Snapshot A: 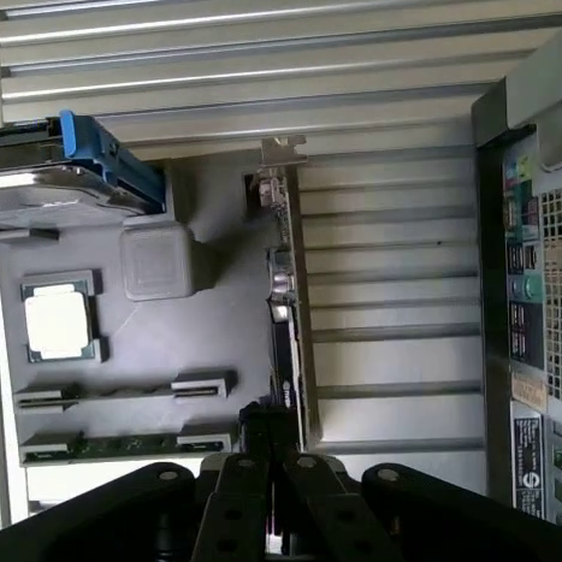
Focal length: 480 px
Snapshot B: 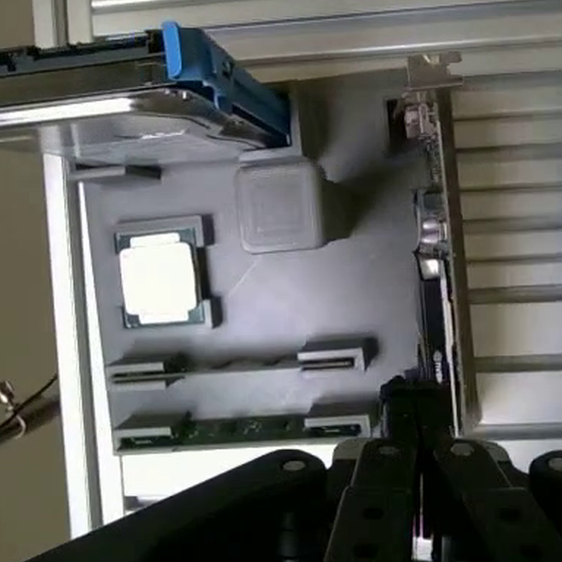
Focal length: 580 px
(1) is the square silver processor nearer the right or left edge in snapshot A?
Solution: left
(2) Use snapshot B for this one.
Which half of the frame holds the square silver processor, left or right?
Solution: left
